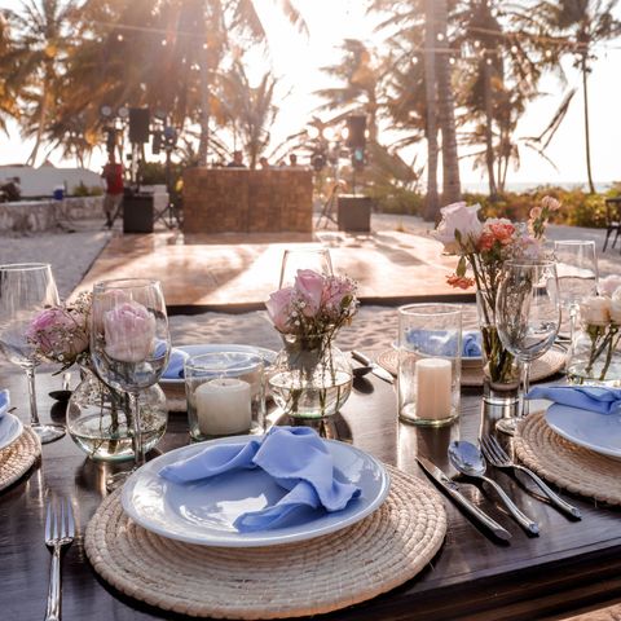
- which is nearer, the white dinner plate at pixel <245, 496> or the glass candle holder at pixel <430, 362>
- the white dinner plate
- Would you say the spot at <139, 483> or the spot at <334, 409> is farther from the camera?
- the spot at <334, 409>
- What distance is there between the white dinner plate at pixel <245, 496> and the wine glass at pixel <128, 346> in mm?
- 199 millimeters
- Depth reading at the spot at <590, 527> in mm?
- 1134 millimeters
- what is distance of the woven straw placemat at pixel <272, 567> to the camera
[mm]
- 1045 millimeters
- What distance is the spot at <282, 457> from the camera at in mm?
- 1172 millimeters
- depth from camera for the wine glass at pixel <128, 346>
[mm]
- 1174 millimeters
